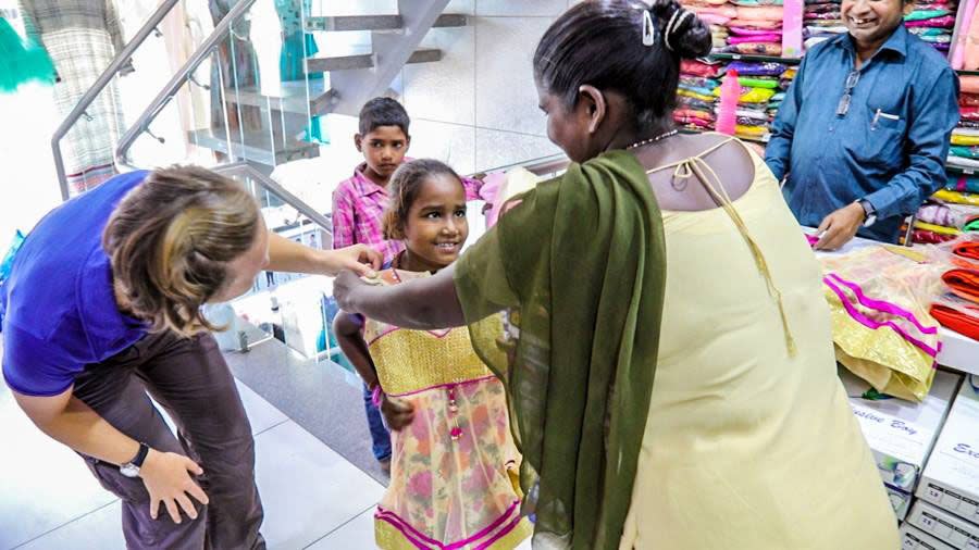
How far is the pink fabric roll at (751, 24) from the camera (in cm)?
320.5
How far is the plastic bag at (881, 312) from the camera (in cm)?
128.4
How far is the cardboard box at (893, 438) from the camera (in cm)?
122.9
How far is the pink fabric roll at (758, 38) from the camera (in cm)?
319.1
